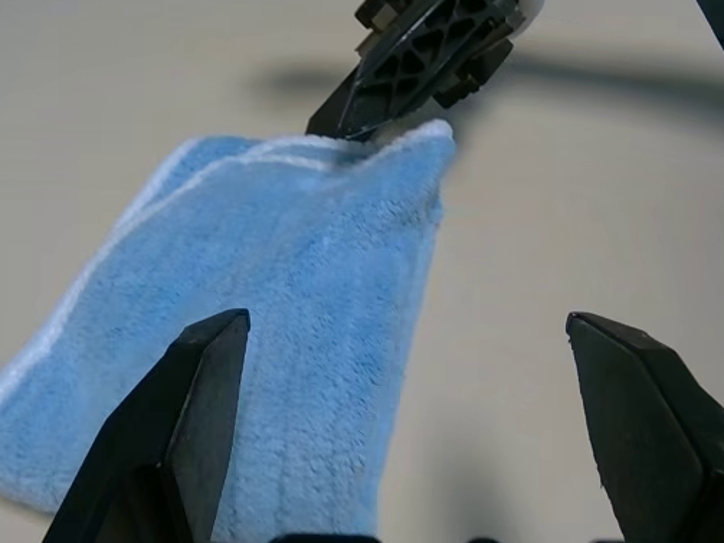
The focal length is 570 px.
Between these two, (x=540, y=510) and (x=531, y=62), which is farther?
(x=531, y=62)

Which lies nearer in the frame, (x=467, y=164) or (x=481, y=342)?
(x=481, y=342)

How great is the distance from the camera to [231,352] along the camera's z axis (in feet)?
0.356

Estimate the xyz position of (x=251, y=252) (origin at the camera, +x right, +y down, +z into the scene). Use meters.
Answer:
(-0.043, -0.007, 0.222)

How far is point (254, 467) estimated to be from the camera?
0.163 metres

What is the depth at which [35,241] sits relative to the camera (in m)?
0.257

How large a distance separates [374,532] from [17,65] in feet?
1.343

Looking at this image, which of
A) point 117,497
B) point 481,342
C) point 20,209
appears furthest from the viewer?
point 20,209

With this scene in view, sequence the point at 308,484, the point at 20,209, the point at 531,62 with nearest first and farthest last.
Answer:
the point at 308,484, the point at 20,209, the point at 531,62

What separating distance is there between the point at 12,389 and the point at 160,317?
5.5 cm

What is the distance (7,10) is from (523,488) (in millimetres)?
554

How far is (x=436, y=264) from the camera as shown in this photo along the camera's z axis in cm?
24.1

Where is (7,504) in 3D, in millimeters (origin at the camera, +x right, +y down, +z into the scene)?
(-108, 71, 169)

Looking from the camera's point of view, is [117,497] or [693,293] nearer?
[117,497]

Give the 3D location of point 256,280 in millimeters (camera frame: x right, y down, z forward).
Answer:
(-39, 3, 209)

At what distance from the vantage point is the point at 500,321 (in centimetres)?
21.8

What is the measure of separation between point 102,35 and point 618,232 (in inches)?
15.70

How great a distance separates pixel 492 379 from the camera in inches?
7.84

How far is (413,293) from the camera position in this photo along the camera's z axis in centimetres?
22.0

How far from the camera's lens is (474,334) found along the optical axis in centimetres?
21.4

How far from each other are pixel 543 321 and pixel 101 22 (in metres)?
0.428

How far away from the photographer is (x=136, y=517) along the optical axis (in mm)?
71

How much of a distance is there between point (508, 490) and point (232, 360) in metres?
0.104
